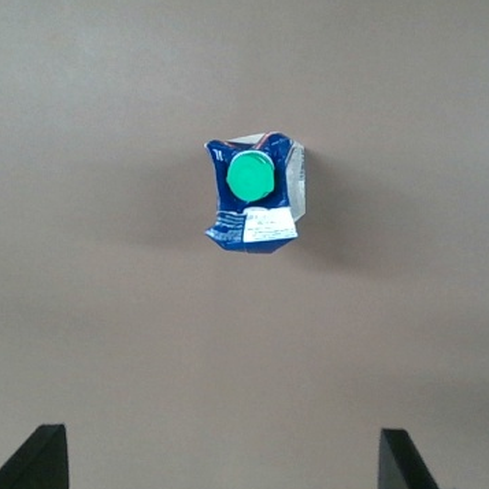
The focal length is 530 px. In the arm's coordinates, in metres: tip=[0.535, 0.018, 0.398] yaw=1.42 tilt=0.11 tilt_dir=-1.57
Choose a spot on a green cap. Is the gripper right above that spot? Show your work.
Green cap: at (252, 170)
Where the gripper would land: (290, 255)
Offset right in the picture ≈ -0.015 m
Offset up in the picture ≈ 0.086 m
Picture right, in the arm's axes = (cos(yaw), sin(yaw)) = (cos(1.42), sin(1.42)) = (0.150, 0.989)
Picture up, in the arm's axes = (-sin(yaw), cos(yaw)) = (-0.989, 0.150)
Move = offset right · picture right + offset up · picture up = -0.015 · (0.150, 0.989) + 0.086 · (-0.989, 0.150) = (-0.087, -0.002) m
New position = tip + move = (0.535, 0.018) + (-0.087, -0.002) = (0.448, 0.016) m
Distance to move = √((-0.087)² + (-0.002)²) = 0.087 m
Lined up (within 0.02 m)? 0.087 ≥ 0.02, so no
